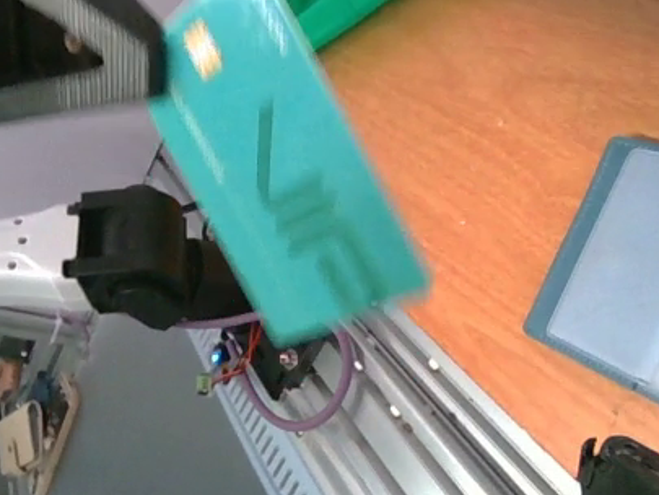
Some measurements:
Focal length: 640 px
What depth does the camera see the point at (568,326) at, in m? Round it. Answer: 0.30 m.
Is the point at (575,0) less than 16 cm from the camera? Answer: No.
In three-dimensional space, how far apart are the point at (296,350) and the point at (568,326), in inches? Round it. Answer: 8 in.
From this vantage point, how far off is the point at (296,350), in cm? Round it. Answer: 45 cm.
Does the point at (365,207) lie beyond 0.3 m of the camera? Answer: No.
